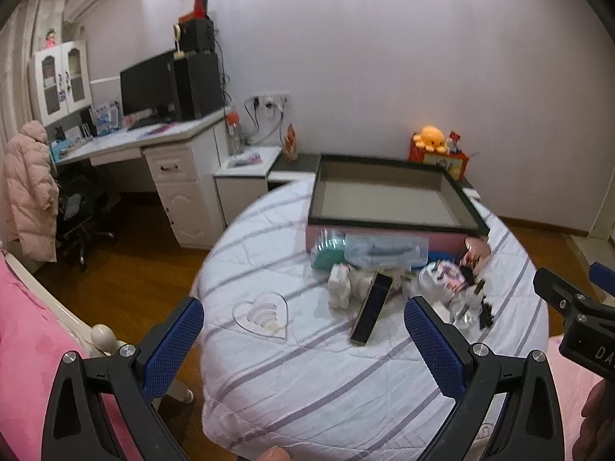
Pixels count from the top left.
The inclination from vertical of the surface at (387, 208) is 88°.
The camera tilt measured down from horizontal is 40°.
